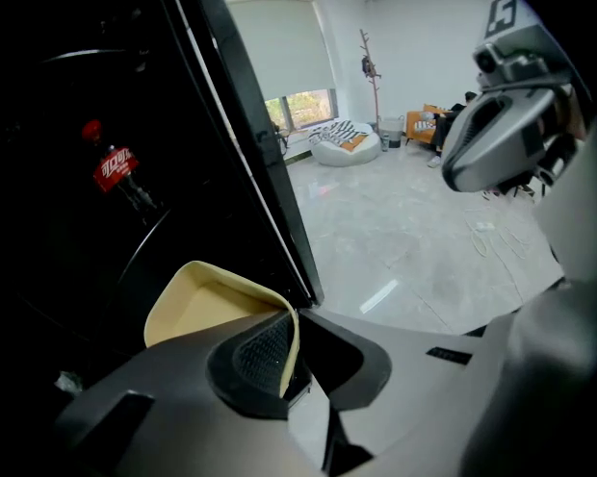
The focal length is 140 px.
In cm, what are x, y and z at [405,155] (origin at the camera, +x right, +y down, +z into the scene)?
(149.7, -116.3, 159.6)

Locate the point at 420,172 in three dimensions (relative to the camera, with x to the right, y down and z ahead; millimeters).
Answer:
(1330, -722, 1237)

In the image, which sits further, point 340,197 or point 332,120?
point 332,120

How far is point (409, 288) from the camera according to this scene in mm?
602

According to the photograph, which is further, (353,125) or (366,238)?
(353,125)

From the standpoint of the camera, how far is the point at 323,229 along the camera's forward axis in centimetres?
100.3

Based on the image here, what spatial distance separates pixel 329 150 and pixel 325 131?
0.38 metres

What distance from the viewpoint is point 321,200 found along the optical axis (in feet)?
4.08

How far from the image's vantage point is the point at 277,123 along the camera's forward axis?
1.87 meters

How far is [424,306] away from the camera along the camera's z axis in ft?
1.73

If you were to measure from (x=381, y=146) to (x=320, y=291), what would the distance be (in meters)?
2.28

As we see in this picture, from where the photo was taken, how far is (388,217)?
94.0 centimetres

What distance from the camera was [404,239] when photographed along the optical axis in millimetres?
789

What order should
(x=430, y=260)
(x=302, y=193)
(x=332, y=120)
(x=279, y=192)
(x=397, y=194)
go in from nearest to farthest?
(x=279, y=192), (x=430, y=260), (x=397, y=194), (x=302, y=193), (x=332, y=120)

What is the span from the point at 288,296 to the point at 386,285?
0.50m

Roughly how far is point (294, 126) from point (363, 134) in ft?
3.63

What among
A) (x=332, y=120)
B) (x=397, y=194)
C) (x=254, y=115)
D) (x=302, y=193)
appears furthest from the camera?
(x=332, y=120)

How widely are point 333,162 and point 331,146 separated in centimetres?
19.4

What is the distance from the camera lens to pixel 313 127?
191.7 cm

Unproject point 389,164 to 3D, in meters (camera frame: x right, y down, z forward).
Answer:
(1.088, -0.882, 1.468)

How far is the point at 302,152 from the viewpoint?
202.2cm

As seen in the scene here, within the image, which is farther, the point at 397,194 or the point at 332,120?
the point at 332,120

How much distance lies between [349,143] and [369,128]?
600mm
